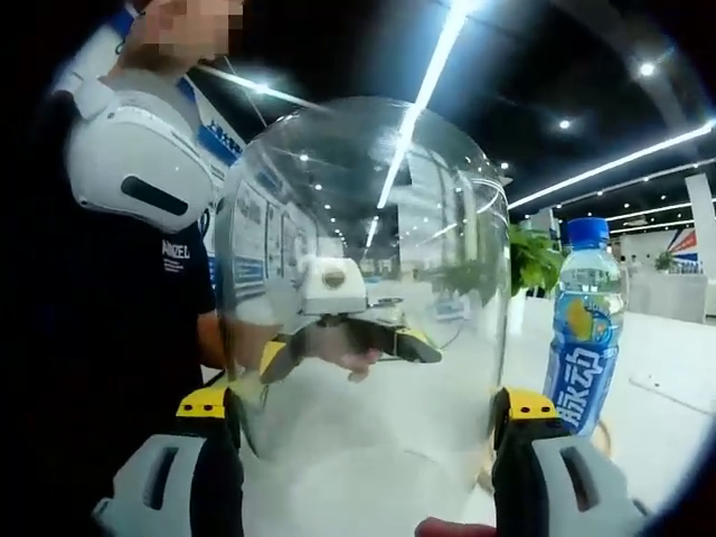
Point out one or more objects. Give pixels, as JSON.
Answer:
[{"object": "cover", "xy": [369, 291]}]

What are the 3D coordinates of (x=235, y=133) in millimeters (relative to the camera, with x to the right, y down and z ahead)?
(-1479, -1587, 1999)

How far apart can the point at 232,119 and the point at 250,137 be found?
0.517 m

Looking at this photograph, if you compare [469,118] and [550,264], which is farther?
[469,118]

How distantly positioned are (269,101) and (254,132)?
1.878 feet

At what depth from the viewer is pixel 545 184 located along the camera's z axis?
314.6 cm

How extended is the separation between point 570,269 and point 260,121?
10.460 feet

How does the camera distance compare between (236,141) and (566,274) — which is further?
(236,141)

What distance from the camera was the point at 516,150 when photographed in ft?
8.602

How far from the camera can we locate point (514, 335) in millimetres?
550

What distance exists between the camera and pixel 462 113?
2223 millimetres

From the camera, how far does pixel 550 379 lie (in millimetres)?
144

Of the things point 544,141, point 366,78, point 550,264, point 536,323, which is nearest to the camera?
point 550,264

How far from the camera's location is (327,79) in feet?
6.010

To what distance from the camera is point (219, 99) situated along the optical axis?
4.892 ft

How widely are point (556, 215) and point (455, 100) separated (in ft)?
11.219

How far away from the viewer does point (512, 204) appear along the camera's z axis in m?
4.099

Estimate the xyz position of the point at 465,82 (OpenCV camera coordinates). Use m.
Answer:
(1.034, -2.032, 1.706)
